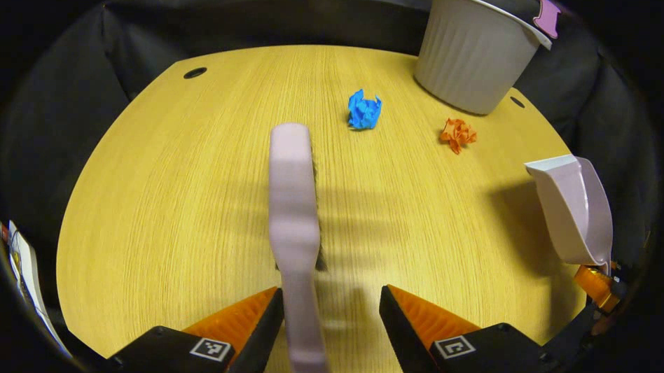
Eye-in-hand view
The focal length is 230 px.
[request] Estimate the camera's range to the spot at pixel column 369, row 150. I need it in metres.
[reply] 0.242 m
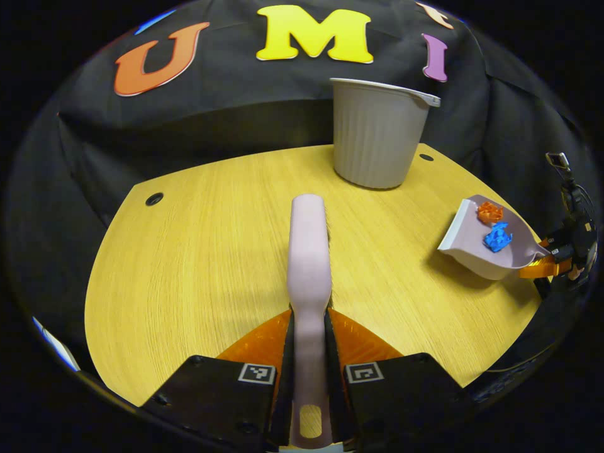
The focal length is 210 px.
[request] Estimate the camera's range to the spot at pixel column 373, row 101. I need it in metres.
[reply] 0.246 m
